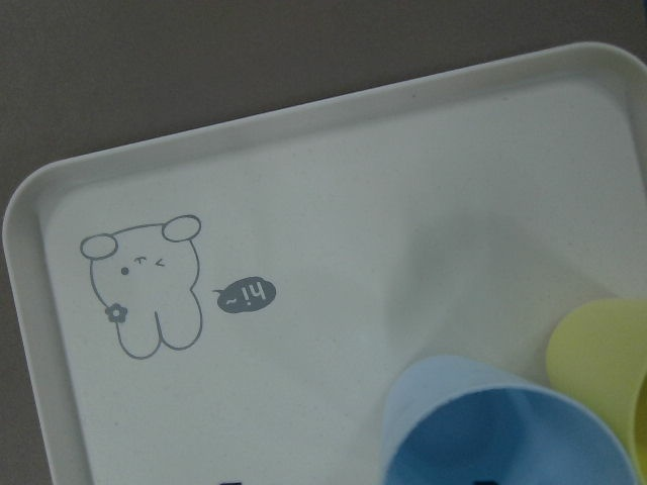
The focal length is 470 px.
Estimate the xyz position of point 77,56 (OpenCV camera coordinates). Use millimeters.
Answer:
(-122, -93, 231)

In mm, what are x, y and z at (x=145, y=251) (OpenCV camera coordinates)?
(-86, 3, 227)

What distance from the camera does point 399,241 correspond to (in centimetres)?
22.3

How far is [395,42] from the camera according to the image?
22.6 centimetres

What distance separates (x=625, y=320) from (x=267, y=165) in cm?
16.4

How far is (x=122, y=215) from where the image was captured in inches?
8.96

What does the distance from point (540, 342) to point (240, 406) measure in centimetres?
14.5

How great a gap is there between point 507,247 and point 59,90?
0.757 ft

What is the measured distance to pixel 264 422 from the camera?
22.5 centimetres

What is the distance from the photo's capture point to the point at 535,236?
22.0 centimetres

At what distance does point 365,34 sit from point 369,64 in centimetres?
1.4

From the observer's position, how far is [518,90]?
221 millimetres

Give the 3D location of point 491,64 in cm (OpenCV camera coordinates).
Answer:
(7.6, -8.2, 21.2)

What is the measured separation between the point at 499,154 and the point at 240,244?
130 mm

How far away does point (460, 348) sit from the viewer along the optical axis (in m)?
0.22

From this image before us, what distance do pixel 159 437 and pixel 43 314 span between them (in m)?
0.08

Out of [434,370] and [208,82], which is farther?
[208,82]

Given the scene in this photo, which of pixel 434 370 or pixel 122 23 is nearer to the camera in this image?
pixel 434 370

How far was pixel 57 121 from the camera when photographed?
23.1cm

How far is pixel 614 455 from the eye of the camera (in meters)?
0.16
